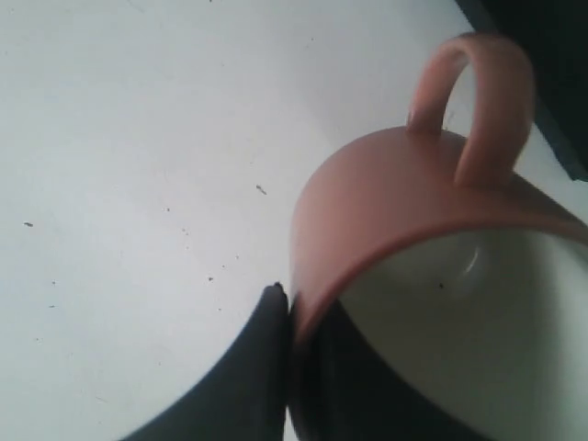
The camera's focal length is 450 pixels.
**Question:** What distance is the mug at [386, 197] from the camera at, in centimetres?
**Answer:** 10 cm

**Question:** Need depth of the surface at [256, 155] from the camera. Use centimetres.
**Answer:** 27 cm

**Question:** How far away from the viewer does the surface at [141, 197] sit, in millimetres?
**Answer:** 269 mm

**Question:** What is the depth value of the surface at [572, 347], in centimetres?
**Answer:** 13 cm

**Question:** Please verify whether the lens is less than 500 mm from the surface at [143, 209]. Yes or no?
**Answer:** yes

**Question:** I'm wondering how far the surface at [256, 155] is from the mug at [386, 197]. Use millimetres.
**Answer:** 174 mm

